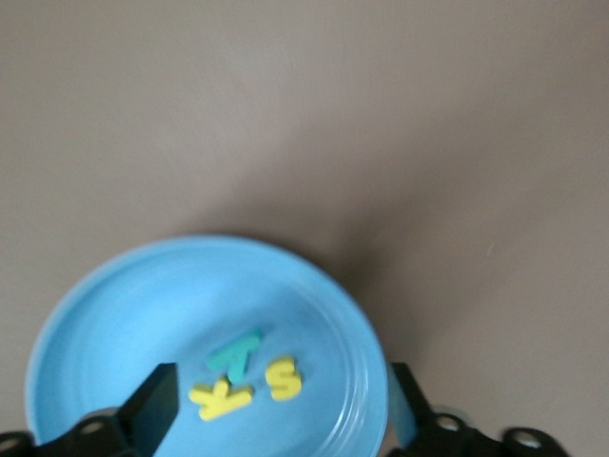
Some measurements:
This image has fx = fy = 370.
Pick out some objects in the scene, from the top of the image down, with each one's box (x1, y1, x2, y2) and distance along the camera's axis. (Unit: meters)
1. blue plate: [26, 236, 388, 457]; 0.224 m
2. yellow letter: [265, 356, 302, 401]; 0.224 m
3. yellow letter: [188, 378, 253, 421]; 0.222 m

